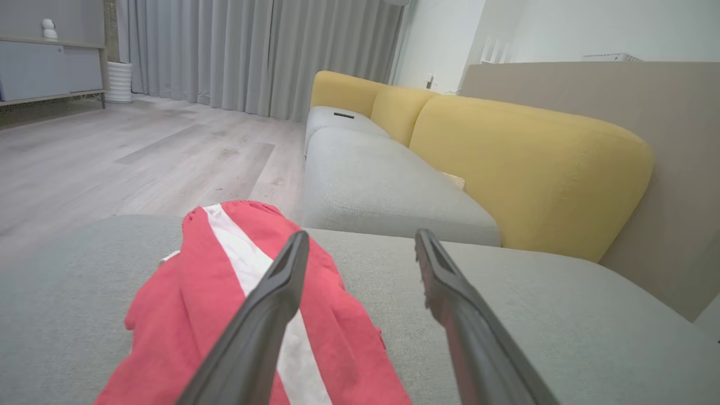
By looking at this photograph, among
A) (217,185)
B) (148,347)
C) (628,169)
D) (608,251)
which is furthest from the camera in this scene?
(217,185)

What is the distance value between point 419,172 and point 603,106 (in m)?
0.658

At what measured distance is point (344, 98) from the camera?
9.064ft

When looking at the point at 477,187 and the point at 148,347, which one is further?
the point at 477,187

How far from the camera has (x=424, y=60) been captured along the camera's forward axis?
2.470m

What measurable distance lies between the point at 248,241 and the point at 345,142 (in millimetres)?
1021

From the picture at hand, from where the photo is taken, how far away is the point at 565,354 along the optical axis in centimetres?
31.7

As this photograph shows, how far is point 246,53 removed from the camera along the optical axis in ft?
10.449

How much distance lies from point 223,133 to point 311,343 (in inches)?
100.28

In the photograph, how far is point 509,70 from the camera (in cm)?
138.5

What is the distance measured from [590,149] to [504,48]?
1.445 meters

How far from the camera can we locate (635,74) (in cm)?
80.9

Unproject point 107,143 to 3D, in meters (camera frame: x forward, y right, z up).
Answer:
(1.598, -1.521, 0.434)

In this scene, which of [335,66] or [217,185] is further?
[335,66]

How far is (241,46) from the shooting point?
313.7 centimetres

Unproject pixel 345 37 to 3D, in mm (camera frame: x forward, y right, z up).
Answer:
(3294, -178, 2149)

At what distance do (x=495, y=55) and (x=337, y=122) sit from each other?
43.24 inches

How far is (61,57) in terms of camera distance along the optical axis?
1.733m

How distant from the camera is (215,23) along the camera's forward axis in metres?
2.995

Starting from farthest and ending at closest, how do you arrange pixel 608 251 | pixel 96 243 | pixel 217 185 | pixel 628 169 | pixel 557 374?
1. pixel 217 185
2. pixel 608 251
3. pixel 628 169
4. pixel 96 243
5. pixel 557 374

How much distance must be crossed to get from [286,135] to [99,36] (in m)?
1.971

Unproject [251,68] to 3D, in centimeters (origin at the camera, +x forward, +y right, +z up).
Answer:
(325.5, -130.2, 175.4)

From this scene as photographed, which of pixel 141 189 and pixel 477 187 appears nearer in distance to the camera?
pixel 477 187
